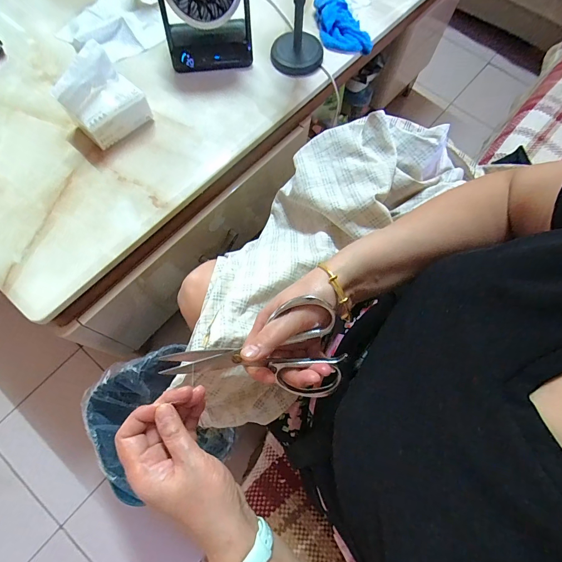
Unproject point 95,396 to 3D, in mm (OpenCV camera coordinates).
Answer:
(-341, 213, 595)

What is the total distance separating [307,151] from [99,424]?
0.596 m

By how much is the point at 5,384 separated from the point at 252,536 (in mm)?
884

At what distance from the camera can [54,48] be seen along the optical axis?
696mm

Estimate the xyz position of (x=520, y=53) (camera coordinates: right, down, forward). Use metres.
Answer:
(1.066, -1.013, 1.537)

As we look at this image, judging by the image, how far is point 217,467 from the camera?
0.281 metres

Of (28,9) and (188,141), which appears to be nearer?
(188,141)

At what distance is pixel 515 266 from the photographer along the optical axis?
25.5cm

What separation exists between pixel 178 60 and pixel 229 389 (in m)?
0.653

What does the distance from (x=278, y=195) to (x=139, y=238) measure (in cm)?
24.9

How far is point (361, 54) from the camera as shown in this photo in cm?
76.1

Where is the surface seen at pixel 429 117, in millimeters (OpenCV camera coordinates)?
(616, -675, 1415)

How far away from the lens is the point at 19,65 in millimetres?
678

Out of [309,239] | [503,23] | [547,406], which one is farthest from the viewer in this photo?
[503,23]

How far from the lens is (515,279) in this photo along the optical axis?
0.249 m

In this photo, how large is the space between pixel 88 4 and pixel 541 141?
1050 millimetres

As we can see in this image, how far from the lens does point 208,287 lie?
44.0 cm

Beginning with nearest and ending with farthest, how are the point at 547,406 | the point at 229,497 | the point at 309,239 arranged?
the point at 547,406, the point at 229,497, the point at 309,239

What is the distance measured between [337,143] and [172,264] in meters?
0.624

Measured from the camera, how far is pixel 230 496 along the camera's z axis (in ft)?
0.897

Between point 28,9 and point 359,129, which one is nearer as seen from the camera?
point 359,129

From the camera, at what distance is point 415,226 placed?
1.145 ft

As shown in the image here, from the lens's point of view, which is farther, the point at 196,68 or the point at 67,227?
the point at 196,68
